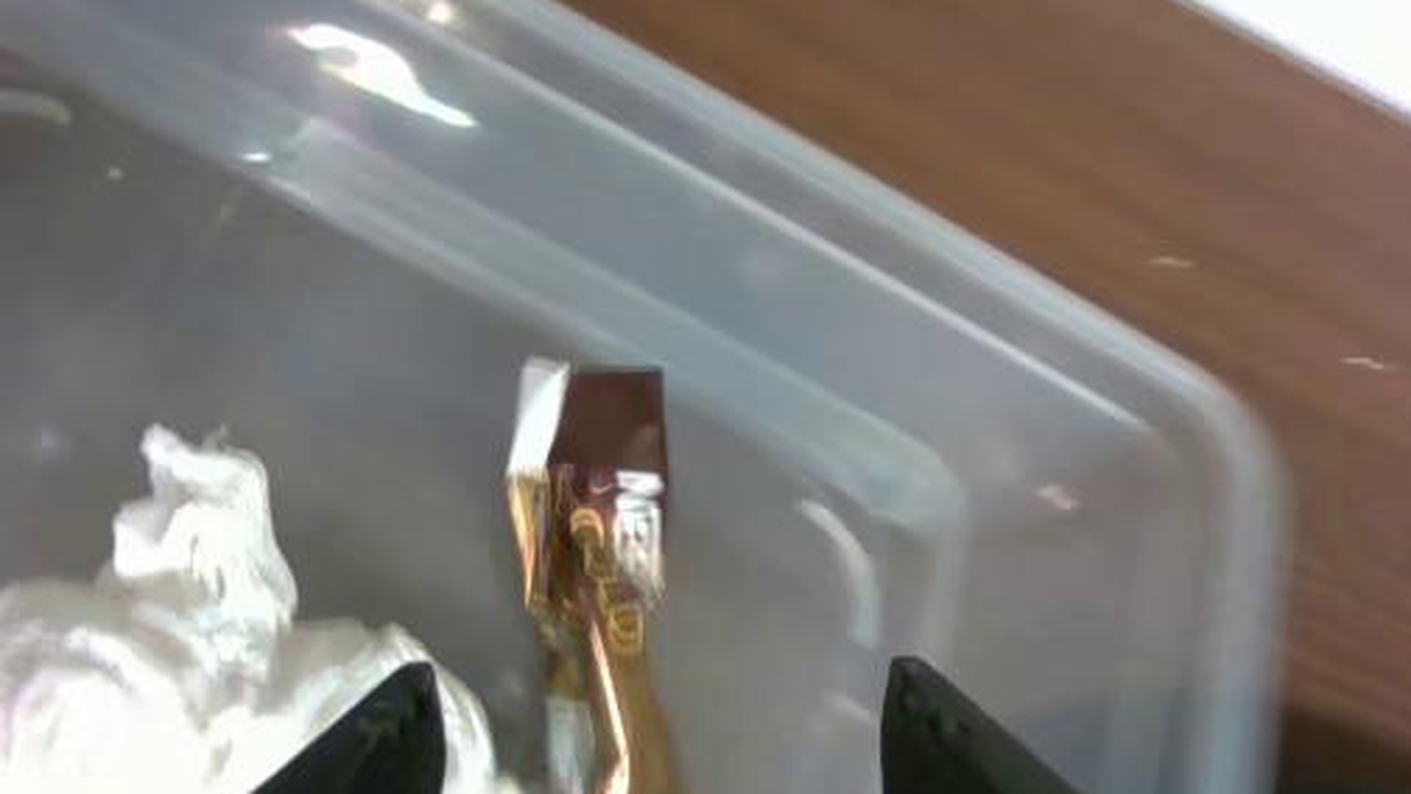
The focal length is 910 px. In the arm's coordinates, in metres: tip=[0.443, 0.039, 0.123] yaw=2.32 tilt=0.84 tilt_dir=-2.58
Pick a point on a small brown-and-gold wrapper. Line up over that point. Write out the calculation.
Small brown-and-gold wrapper: pixel (590, 443)
Going straight down, the gripper lands at: (558, 722)
Gap right in the image ≈ 0.002 m
Gap up in the image ≈ 0.057 m
Image right, in the arm's axes = (cos(yaw), sin(yaw)) = (cos(2.32), sin(2.32)) = (-0.681, 0.732)
Image up, in the arm's axes = (-sin(yaw), cos(yaw)) = (-0.732, -0.681)
Move = gap right × image right + gap up × image up = 0.002 × (-0.681, 0.732) + 0.057 × (-0.732, -0.681) = (-0.043, -0.037) m
Goal = tip + move = (0.443, 0.039) + (-0.043, -0.037) = (0.400, 0.002) m
Distance to move = √((-0.043)² + (-0.037)²) = 0.057 m
Already lined up (within 0.02 m)? 0.057 ≥ 0.02, so no
